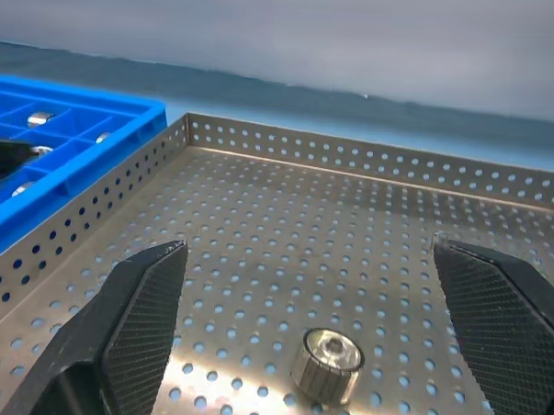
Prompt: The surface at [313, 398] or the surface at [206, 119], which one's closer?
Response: The surface at [313, 398].

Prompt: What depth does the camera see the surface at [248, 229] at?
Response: 32.9 cm.

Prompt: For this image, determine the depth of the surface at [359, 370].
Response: 19.4 cm.

